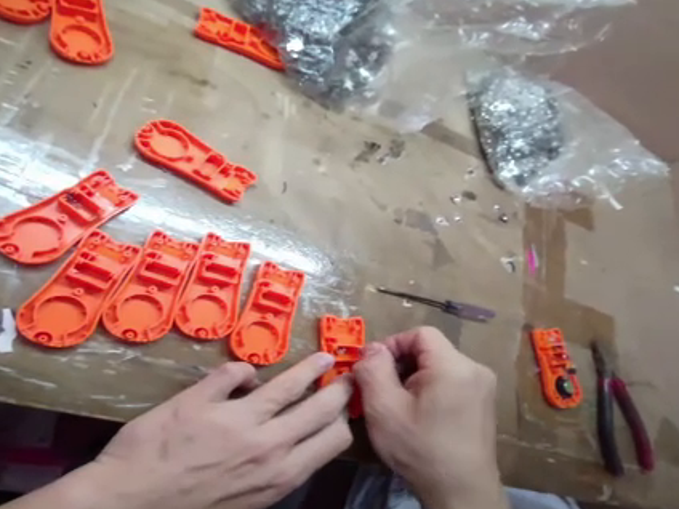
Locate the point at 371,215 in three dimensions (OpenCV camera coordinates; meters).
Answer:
(0.023, -0.043, 0.433)

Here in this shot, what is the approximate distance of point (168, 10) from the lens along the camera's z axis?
379 millimetres

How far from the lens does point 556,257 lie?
574mm

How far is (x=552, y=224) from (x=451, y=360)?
341 mm

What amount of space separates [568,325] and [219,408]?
0.395 metres

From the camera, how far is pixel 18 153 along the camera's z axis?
0.277m

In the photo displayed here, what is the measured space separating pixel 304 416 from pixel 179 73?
0.328 meters

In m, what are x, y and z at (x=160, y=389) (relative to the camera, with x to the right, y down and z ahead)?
(-0.106, 0.105, 0.281)

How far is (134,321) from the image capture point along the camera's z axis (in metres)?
0.278

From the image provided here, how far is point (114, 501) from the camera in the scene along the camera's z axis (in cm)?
22.5

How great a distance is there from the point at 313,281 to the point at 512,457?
257 mm

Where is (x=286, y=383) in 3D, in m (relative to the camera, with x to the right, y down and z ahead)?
(-0.034, 0.103, 0.301)

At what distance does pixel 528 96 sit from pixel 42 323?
0.549 metres

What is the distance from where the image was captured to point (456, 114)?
0.558m

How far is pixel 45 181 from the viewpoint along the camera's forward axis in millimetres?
279

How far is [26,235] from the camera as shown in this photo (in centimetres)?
26.0

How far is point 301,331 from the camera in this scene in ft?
1.154

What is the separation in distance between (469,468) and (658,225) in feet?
1.964
